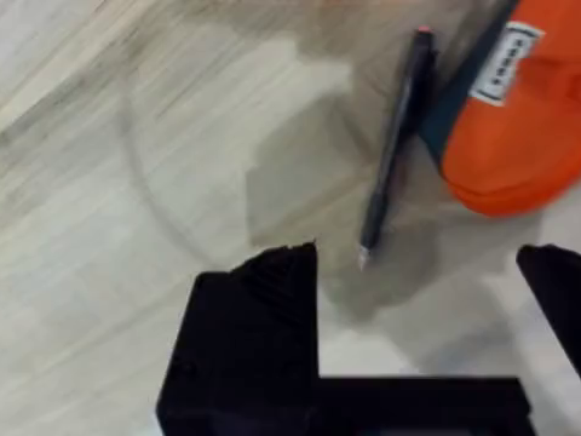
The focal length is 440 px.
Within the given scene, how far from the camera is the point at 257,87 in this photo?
0.843ft

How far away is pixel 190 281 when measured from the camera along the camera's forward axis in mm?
299

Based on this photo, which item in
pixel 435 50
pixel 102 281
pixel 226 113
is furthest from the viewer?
pixel 102 281

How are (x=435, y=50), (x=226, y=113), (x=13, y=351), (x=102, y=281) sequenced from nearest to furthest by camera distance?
1. (x=435, y=50)
2. (x=226, y=113)
3. (x=102, y=281)
4. (x=13, y=351)

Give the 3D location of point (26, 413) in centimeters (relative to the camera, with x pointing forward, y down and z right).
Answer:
(34.5, 14.8, -19.9)

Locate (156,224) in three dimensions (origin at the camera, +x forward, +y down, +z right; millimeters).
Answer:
(288, 4, -85)

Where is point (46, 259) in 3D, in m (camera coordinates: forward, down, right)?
(0.302, 0.028, -0.161)

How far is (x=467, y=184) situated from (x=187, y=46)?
171 mm

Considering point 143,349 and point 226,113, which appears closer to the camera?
point 226,113

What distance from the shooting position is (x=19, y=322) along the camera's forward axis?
31.9cm

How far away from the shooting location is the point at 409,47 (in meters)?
0.243

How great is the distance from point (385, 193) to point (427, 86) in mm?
65

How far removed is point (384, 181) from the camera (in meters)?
0.261

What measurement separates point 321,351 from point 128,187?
0.168 metres

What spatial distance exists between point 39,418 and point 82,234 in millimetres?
160

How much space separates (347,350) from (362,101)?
0.553 ft

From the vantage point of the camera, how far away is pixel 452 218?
271 mm

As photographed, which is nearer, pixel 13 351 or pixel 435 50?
pixel 435 50

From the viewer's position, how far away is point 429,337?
0.977 ft

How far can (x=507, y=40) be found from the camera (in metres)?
0.204

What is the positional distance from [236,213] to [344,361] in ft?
0.424

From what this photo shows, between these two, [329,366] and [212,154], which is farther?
[329,366]

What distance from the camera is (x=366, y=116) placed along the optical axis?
0.257 metres
